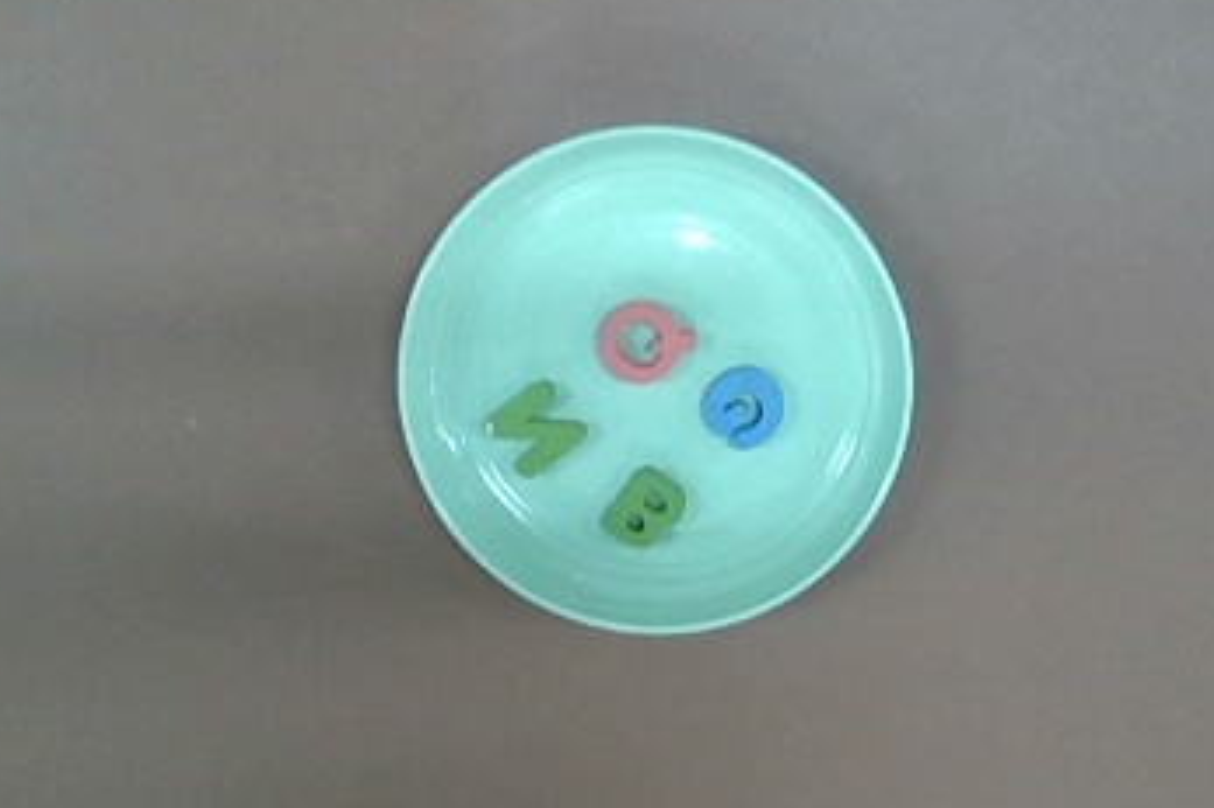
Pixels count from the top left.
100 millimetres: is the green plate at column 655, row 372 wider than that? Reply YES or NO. YES.
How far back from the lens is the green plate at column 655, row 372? Approx. 541 millimetres.
